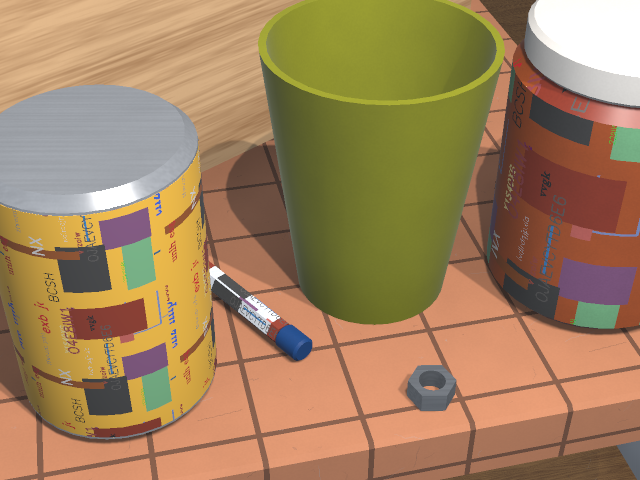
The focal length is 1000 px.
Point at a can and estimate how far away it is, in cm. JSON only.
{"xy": [105, 259], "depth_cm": 31.1}
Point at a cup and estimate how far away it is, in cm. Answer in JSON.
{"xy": [377, 155], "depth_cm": 35.0}
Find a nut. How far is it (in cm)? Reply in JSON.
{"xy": [431, 396], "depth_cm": 37.2}
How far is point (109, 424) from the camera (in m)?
0.357
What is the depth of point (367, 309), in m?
0.408
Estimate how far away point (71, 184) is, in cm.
30.3
